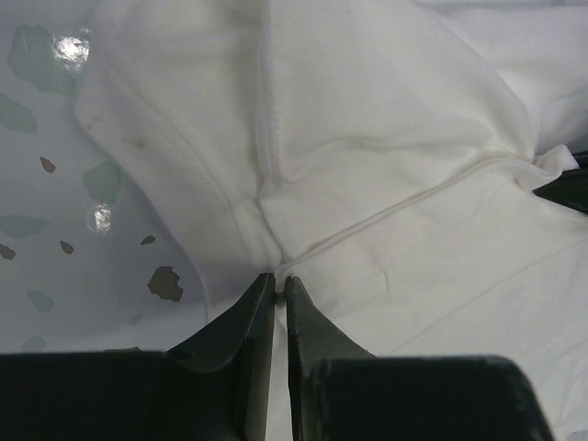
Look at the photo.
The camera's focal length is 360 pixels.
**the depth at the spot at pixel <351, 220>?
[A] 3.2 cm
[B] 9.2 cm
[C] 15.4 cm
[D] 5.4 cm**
C

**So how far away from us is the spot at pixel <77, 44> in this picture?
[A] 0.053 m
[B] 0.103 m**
B

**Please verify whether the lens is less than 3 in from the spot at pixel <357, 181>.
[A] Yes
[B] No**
B

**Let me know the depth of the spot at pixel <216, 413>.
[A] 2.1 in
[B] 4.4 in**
A

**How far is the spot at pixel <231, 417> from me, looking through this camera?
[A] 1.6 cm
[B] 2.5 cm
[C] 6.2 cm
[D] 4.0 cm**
C

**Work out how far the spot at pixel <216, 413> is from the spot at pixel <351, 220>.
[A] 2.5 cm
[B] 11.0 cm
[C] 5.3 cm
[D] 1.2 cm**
B

